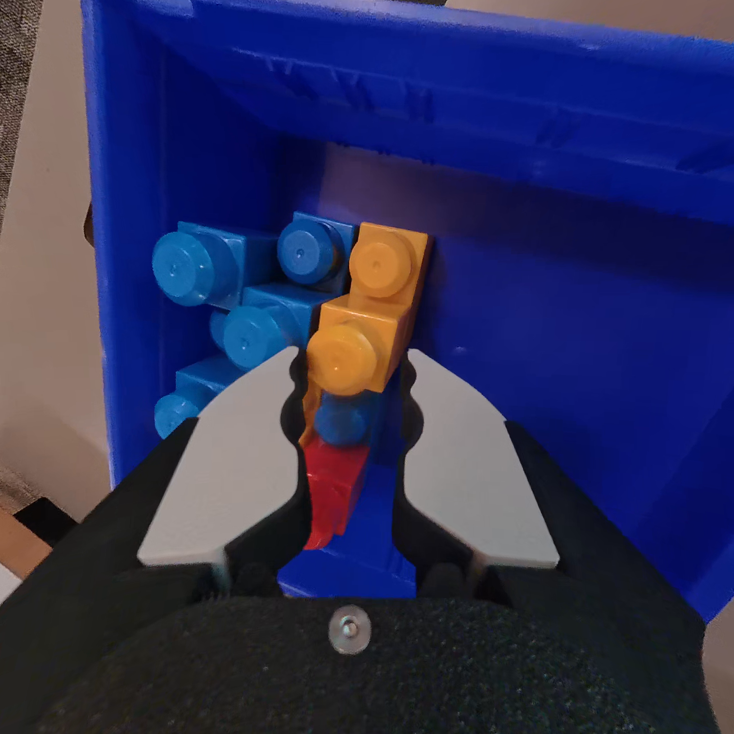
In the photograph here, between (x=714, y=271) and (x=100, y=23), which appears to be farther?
(x=714, y=271)

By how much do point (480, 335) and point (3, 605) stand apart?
205 millimetres

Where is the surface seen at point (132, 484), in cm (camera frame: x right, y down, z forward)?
(-4.8, 2.4, 7.1)

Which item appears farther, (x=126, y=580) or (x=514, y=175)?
(x=514, y=175)

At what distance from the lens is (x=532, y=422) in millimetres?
217

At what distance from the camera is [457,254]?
0.655 feet

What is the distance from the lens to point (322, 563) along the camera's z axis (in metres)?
0.18

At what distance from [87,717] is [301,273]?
0.15 metres

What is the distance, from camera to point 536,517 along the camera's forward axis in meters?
0.07

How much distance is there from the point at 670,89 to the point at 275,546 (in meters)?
0.14

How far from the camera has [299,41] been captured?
109 mm

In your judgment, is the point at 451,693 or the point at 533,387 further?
the point at 533,387

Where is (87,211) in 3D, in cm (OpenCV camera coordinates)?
(-19.2, -10.5, 24.6)

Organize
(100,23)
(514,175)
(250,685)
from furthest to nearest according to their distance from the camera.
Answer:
(514,175) > (100,23) > (250,685)

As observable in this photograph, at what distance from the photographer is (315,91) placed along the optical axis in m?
0.14

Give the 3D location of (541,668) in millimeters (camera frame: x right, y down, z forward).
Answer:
(22, 38, 45)

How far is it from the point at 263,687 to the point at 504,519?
4.8 centimetres

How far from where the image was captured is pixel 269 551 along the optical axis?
67 millimetres

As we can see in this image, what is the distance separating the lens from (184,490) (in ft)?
0.23

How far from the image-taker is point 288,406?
96 millimetres

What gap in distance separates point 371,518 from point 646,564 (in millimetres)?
162

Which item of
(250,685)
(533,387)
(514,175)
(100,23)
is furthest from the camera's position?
(533,387)

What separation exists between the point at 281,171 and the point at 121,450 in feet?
0.56
